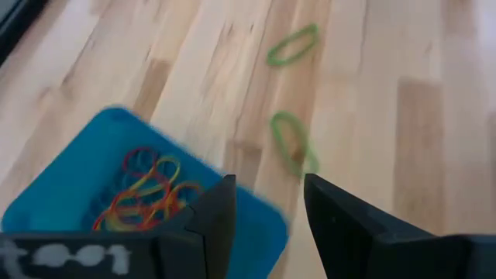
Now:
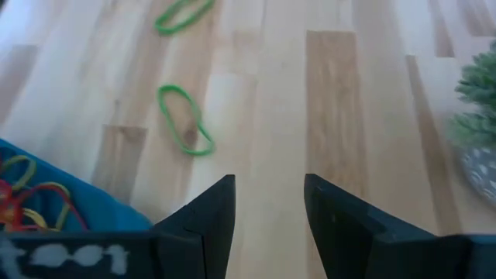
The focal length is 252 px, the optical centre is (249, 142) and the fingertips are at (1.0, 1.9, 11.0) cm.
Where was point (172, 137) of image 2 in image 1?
[283, 157]
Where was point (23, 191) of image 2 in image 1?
[175, 185]
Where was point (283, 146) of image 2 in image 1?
[373, 178]
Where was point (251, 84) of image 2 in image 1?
[348, 121]
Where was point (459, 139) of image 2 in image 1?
out of view
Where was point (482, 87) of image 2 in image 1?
out of view
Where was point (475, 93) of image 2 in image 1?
out of view
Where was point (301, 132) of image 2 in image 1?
[388, 168]
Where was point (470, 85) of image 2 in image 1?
out of view
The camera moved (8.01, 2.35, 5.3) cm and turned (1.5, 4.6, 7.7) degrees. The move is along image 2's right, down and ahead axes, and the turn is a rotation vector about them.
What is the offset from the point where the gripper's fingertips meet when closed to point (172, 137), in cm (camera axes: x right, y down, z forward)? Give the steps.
Same point in image 1: (283, 157)
Lens distortion: small
With the camera's turn undone = (283, 157) rotated by (-1.5, -4.6, -7.7) degrees = (265, 160)
Disparity in x = 265 - 172 = 93 px
Pixels from centre = 265 - 249 = 16 px
Depth = (focal length * move right - pixels from centre * move ahead) / disparity = (252 * 8.01 - 16 * 5.3) / 93 = (2018.52 - 84.8) / 93 = 1933.72 / 93 = 20.8 cm
Right of the camera = (x - centre x) * depth / focal length = (172 - 249) * 20.8 / 252 = -6.4 cm
Down from the camera = (y - centre y) * depth / focal length = (137 - 142) * 20.8 / 252 = -0.4 cm
Offset = (right, down, depth) - fingertips = (-6.4, -0.4, 20.8) - (1.0, 1.9, 11.0) = (-7.4, -2.3, 9.8) cm
Is that point where the fingertips would close? no
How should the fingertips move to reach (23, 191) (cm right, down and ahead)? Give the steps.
Same point in image 1: (175, 185)
Lens distortion: small
With the camera's turn undone = (175, 185) rotated by (-1.5, -4.6, -7.7) degrees = (159, 204)
Disparity in x = 159 - 23 = 136 px
Pixels from centre = 159 - 249 = -90 px
Depth = (focal length * move right - pixels from centre * move ahead) / disparity = (252 * 8.01 - (-90) * 5.3) / 136 = (2018.52 - (-477)) / 136 = 2495.52 / 136 = 18.3 cm
Right of the camera: about -16.6 cm
Down from the camera: about 3.6 cm
Offset = (right, down, depth) - fingertips = (-16.6, 3.6, 18.3) - (1.0, 1.9, 11.0) = (-17.6, 1.7, 7.3) cm
Is that point where the fingertips would close? no
